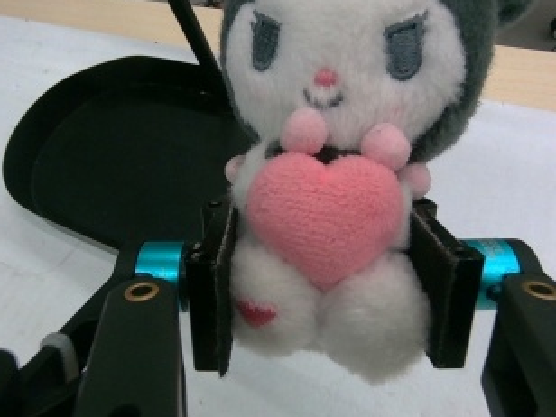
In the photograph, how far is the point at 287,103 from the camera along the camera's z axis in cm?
8.6

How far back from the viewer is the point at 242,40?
88 millimetres

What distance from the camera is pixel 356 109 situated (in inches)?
3.24

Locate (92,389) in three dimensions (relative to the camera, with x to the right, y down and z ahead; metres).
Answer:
(-0.023, 0.023, 0.049)

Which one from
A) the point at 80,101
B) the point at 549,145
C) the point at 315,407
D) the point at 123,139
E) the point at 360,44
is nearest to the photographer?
the point at 360,44

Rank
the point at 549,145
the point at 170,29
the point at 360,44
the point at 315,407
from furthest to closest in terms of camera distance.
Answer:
1. the point at 170,29
2. the point at 549,145
3. the point at 315,407
4. the point at 360,44

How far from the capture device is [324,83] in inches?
3.20

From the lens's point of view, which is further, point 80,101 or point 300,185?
point 80,101

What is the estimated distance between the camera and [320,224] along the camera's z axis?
0.078m

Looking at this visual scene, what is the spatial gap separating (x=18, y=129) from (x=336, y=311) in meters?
0.330

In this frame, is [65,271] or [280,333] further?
[65,271]

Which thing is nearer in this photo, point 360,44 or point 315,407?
point 360,44

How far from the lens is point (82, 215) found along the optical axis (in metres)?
0.291

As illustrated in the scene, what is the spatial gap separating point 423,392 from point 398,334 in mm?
140

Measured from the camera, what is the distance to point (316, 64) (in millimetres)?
81

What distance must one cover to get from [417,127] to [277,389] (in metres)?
0.171

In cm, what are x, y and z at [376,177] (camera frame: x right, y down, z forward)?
(2.0, -0.6, 8.1)

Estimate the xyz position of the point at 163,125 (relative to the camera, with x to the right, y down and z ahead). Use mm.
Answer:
(-95, -69, 322)

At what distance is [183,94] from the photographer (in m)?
0.334

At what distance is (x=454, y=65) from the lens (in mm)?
80

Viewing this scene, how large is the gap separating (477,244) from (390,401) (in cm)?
14.3

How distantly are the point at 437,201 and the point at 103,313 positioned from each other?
0.741 ft

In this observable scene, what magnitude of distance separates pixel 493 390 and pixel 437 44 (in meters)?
0.068
